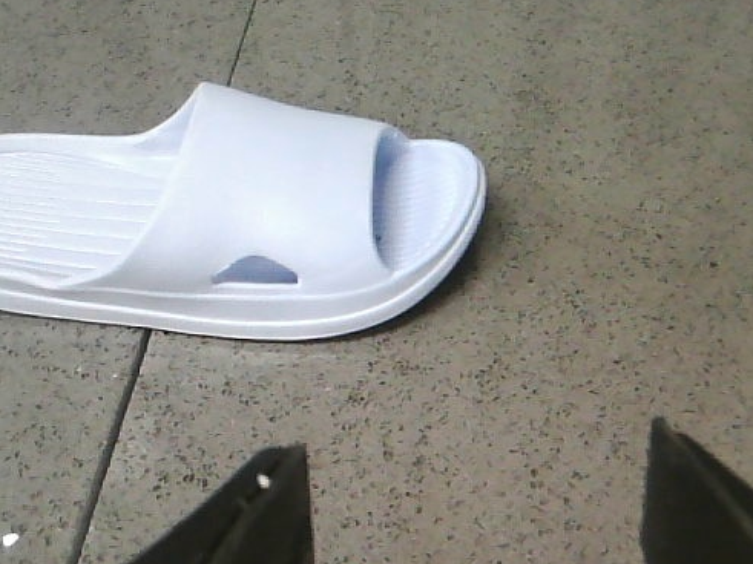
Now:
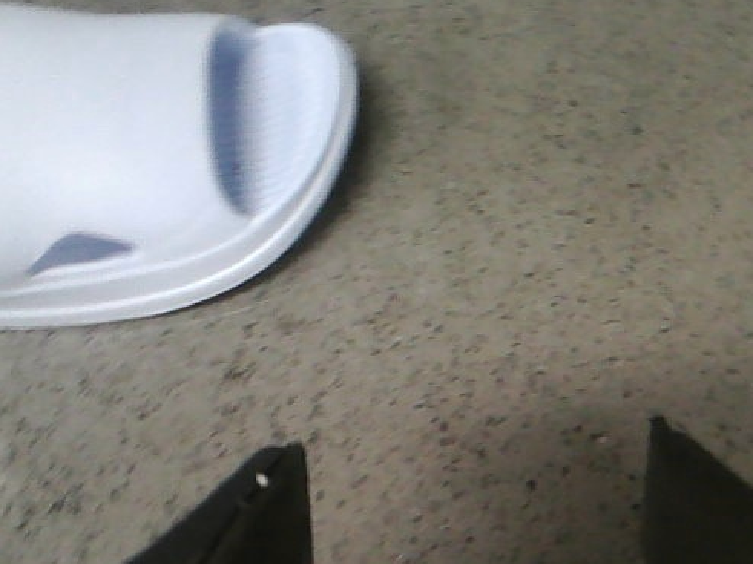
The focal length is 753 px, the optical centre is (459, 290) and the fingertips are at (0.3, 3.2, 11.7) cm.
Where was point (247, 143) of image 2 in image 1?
[393, 221]
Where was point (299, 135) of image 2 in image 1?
[436, 219]
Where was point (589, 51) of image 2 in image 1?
[673, 199]
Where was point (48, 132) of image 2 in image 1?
[252, 176]
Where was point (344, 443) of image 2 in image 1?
[444, 471]
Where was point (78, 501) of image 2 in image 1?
[207, 477]
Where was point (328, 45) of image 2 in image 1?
[465, 158]
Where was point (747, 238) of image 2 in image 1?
out of view
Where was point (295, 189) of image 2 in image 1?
[429, 256]
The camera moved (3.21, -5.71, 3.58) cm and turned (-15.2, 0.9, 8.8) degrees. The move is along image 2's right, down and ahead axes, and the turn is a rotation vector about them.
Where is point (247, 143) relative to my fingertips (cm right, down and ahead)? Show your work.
In image 1: (393, 221)
Lens distortion: small
Without the rotation = (393, 221) rotated by (15.2, -0.9, -8.8) degrees = (350, 23)
Shift in y = 23 - 143 = -120 px
Pixels from centre = 23 - 290 = -267 px
Depth = (focal length * move down - pixels from centre * move ahead) / shift = (753 * (-5.71) - (-267) * 3.58) / (-120) = (-4299.63 - (-955.86)) / (-120) = -3343.77 / (-120) = 27.9 cm
Right of the camera = (x - centre x) * depth / focal length = (247 - 459) * 27.9 / 753 = -7.9 cm
Down from the camera = (y - centre y) * depth / focal length = (143 - 290) * 27.9 / 753 = -5.4 cm
From the fingertips = (right, down, depth) - fingertips = (-7.9, -5.4, 27.9) - (0.3, 3.2, 11.7) = (-8.2, -8.6, 16.2) cm
Would the fingertips close on that exact spot? no
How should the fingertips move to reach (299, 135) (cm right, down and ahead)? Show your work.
In image 1: (436, 219)
Lens distortion: small
Without the rotation = (436, 219) rotated by (15.2, -0.9, -8.8) degrees = (395, 14)
Shift in y = 14 - 135 = -121 px
Pixels from centre = 14 - 290 = -276 px
Depth = (focal length * move down - pixels from centre * move ahead) / shift = (753 * (-5.71) - (-276) * 3.58) / (-121) = (-4299.63 - (-988.08)) / (-121) = -3311.55 / (-121) = 27.4 cm
Right of the camera = (x - centre x) * depth / focal length = (299 - 459) * 27.4 / 753 = -5.8 cm
Down from the camera = (y - centre y) * depth / focal length = (135 - 290) * 27.4 / 753 = -5.6 cm
From the fingertips = (right, down, depth) - fingertips = (-5.8, -5.6, 27.4) - (0.3, 3.2, 11.7) = (-6.1, -8.8, 15.7) cm
Would the fingertips close on that exact spot? no
